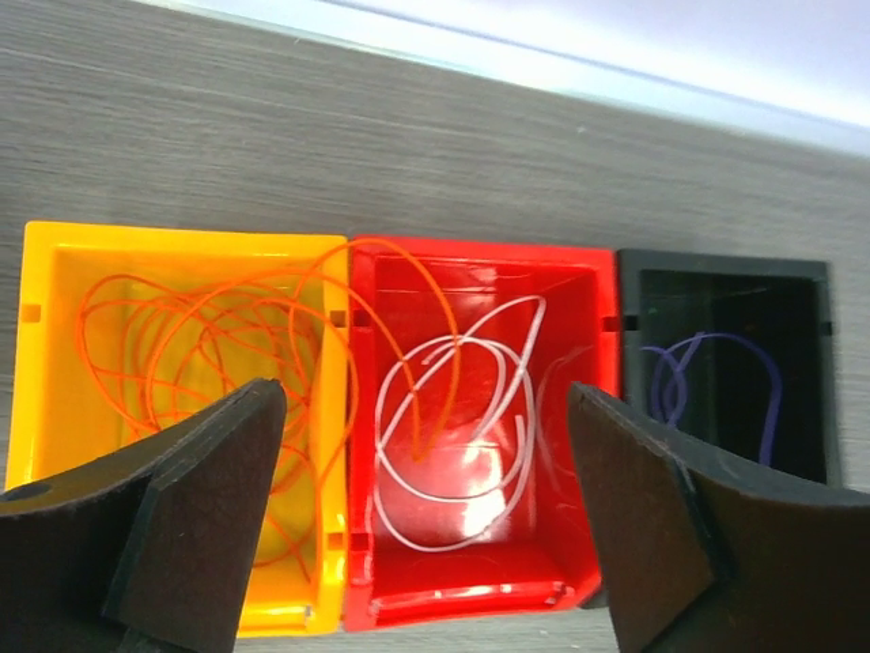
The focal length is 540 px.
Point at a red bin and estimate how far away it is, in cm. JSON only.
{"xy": [469, 527], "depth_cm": 29.4}
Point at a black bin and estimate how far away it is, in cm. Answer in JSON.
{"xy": [751, 391], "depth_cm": 30.9}
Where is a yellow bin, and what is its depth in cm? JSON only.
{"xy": [64, 422], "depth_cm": 20.3}
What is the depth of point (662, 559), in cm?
8.5
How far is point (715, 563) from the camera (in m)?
0.07
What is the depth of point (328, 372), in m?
0.21
